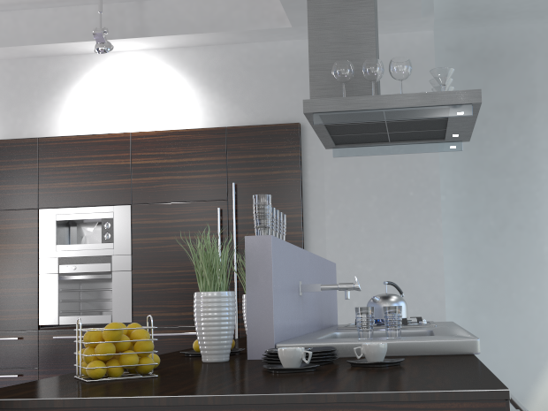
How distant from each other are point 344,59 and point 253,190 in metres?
2.16

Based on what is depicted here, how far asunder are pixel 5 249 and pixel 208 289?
4372 millimetres

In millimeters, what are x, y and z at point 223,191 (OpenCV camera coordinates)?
(-406, -112, 6373)

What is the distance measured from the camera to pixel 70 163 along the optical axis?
6.64 m

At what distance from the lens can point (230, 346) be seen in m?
2.76

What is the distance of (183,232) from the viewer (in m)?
6.39

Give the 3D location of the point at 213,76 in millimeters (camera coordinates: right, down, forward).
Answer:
(-493, -1061, 6569)

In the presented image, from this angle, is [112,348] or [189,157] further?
[189,157]

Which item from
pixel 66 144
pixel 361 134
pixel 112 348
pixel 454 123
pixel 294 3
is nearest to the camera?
pixel 112 348

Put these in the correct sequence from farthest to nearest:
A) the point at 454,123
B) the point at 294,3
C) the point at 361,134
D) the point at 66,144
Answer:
the point at 66,144, the point at 294,3, the point at 361,134, the point at 454,123

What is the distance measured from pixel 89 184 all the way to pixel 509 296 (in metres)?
3.71

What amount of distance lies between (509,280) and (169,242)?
9.71 ft

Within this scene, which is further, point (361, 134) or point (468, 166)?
point (468, 166)

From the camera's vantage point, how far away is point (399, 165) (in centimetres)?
620

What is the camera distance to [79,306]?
6.48 m

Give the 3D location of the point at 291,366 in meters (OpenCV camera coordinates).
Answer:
(0.05, 0.46, 2.24)

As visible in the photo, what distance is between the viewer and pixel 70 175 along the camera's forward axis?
663 cm

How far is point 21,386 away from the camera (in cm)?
210

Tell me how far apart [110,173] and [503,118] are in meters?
3.45

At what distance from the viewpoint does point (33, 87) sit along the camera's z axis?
6849mm

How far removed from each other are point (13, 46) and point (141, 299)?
2.30 meters

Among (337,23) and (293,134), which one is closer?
(337,23)

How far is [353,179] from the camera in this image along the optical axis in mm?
6250
